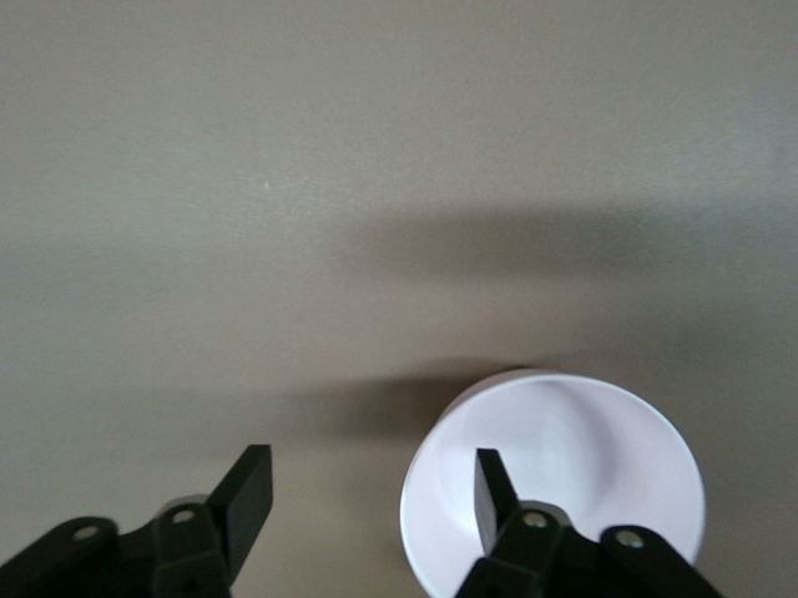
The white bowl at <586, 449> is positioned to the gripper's right.
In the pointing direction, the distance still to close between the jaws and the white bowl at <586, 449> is 6 cm.
